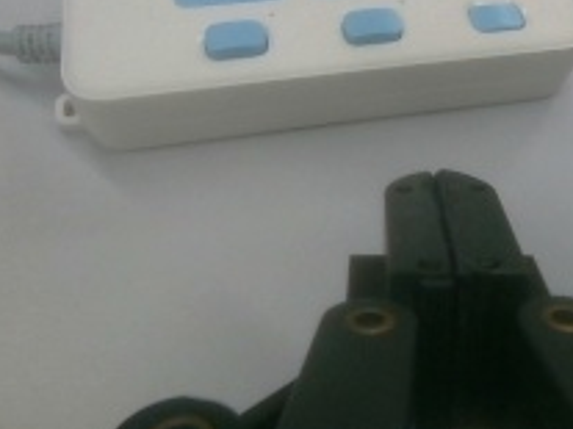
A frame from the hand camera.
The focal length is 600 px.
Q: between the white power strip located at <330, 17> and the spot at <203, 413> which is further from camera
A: The white power strip located at <330, 17>, by depth.
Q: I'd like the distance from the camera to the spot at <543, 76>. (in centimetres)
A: The camera is 19 centimetres from the spot at <543, 76>.
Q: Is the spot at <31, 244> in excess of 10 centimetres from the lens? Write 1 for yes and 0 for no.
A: 1
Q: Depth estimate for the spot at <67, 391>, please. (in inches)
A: 7 inches, roughly.
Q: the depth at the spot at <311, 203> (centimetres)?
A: I'd estimate 19 centimetres.
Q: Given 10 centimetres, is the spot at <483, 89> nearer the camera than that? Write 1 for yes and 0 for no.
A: 0
